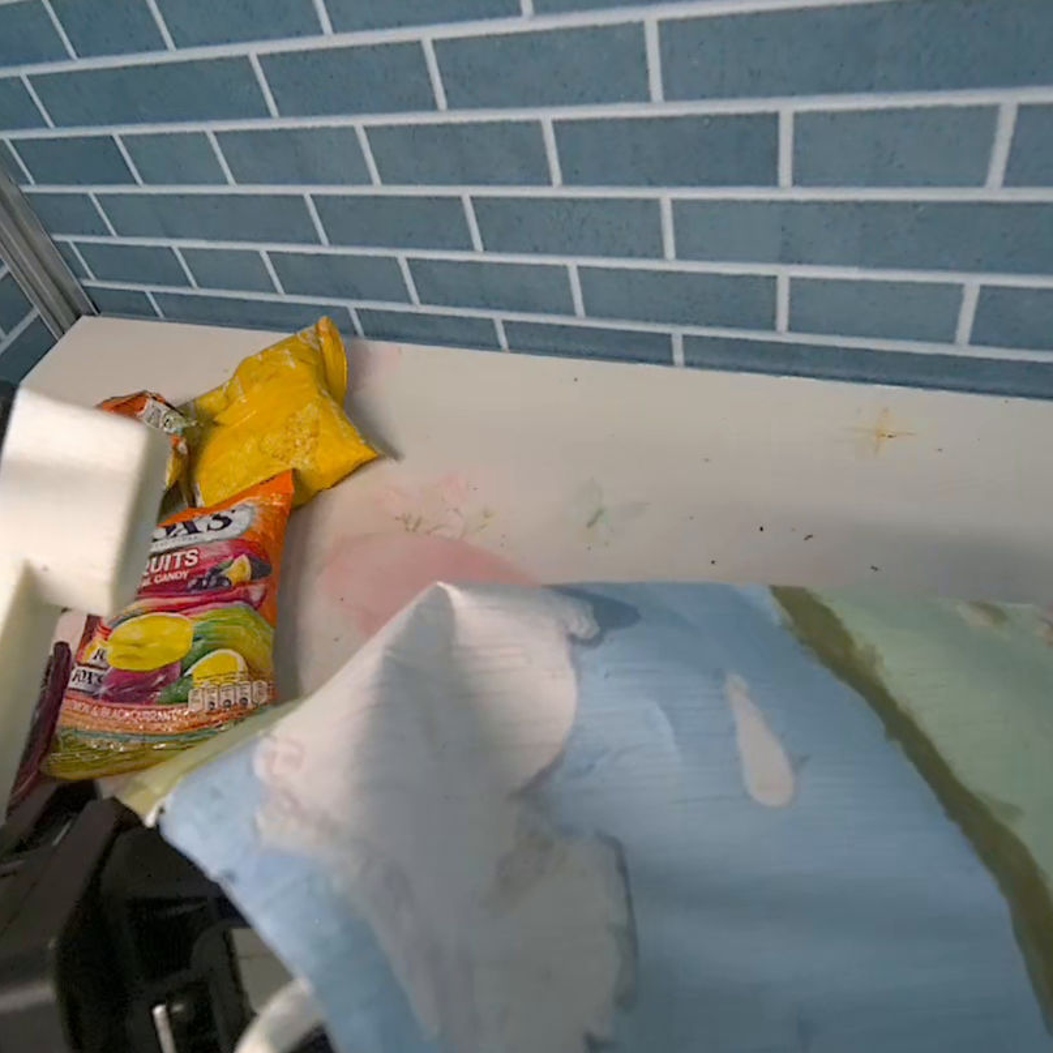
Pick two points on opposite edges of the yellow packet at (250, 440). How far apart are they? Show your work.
True size: about 10.7 cm
Opposite edges: (190, 471), (345, 394)
Size in pixels = sqrt((345 - 190)^2 + (471 - 394)^2) = 173 px
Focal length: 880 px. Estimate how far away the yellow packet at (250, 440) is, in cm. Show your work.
Depth = focal length * true size / size in pixels = 880 * 10.7 / 173 = 54.4 cm
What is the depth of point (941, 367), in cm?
47.3
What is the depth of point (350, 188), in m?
0.560
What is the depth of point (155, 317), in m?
0.756
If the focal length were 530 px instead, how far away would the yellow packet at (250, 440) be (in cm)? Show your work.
Depth = focal length * true size / size in pixels = 530 * 10.7 / 173 = 32.8 cm
